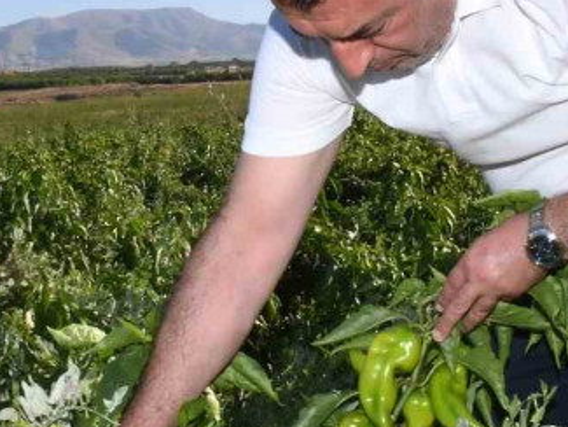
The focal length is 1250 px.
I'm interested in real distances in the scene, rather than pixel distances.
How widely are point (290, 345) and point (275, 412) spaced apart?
842mm

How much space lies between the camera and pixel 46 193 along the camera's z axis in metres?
5.56

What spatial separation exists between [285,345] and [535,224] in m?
3.39

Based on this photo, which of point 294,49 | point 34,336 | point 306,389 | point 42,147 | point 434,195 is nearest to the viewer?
point 294,49

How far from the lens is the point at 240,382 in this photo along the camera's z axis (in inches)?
74.9

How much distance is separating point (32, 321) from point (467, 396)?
209cm

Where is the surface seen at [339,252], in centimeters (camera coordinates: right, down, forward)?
(20, 14, 454)

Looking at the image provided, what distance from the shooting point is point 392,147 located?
705cm

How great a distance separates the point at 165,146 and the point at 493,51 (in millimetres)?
8729

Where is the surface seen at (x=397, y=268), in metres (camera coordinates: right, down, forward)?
(0.39, 0.19, 4.37)

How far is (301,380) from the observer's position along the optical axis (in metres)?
4.47

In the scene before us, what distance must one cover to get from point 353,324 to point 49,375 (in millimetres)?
1247

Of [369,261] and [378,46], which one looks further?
[369,261]

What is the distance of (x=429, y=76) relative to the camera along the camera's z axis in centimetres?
213

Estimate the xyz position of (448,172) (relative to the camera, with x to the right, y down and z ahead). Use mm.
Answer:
(870, -218, 6676)

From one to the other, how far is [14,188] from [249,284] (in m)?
3.66

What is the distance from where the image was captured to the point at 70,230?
18.1 feet

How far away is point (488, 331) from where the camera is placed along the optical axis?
1.87m

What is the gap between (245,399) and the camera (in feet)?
14.3

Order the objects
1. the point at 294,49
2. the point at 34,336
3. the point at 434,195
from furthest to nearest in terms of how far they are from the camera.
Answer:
the point at 434,195 > the point at 34,336 > the point at 294,49

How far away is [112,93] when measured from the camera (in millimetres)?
69155

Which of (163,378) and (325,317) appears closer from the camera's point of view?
(163,378)
